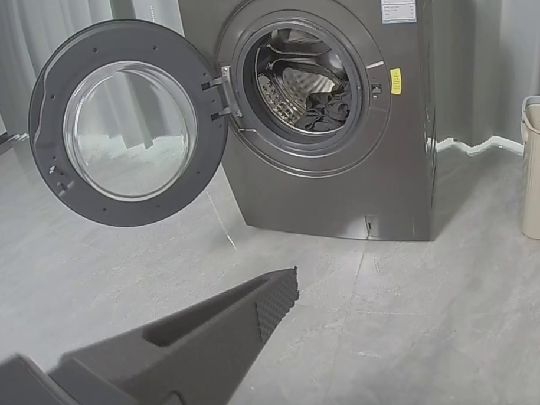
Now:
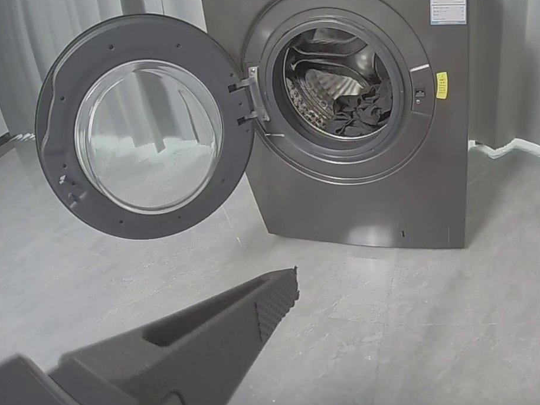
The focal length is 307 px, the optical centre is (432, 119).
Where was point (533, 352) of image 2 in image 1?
[488, 344]
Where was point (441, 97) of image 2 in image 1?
[396, 92]
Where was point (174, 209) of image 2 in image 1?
[152, 196]
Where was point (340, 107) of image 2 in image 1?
[312, 103]
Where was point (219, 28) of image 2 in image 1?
[194, 30]
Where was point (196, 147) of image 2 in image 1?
[180, 144]
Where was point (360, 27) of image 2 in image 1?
[319, 27]
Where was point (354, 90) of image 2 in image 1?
[327, 87]
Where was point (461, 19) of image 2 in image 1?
[410, 17]
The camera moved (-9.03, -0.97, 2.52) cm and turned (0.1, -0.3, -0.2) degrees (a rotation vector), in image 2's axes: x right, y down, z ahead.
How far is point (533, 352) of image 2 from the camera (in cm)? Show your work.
In image 1: (488, 344)
Lens distortion: too large to triangulate
Depth ~ 52.6 cm
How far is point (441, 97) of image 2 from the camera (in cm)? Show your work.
In image 1: (396, 92)
Lens distortion: small
With the camera's turn undone = (396, 92) rotated by (-0.1, 0.3, 0.2) degrees = (398, 92)
Disparity in x = 398 - 441 = -43 px
Pixels from centre = 398 - 432 = -34 px
Depth = (focal length * move right - pixels from centre * move ahead) / disparity = (307 * (-9.03) - (-34) * 2.52) / (-43) = (-2772.21 - (-85.68)) / (-43) = -2686.53 / (-43) = 62.5 cm
